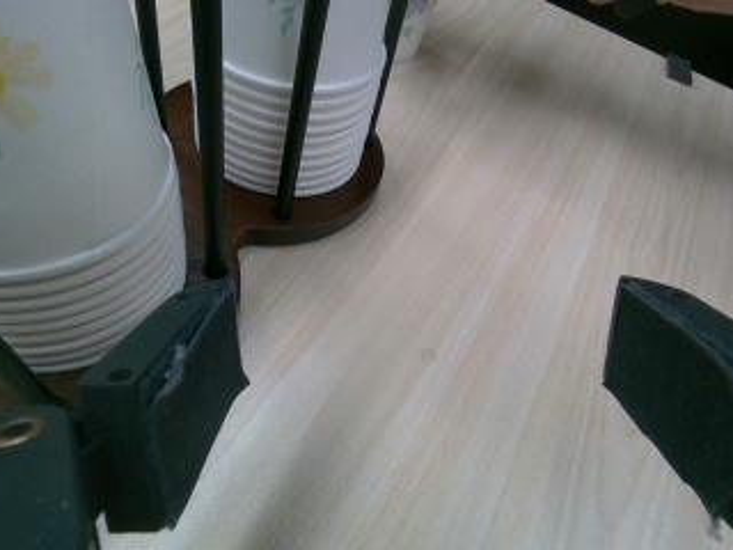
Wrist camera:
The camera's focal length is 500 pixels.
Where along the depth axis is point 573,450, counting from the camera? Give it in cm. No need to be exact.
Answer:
18 cm
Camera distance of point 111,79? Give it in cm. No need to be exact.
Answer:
10 cm
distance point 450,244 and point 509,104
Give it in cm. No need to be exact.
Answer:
14 cm
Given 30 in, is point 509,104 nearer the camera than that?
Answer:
Yes
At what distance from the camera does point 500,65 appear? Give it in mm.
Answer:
351 mm
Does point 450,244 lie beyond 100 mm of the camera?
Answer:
Yes
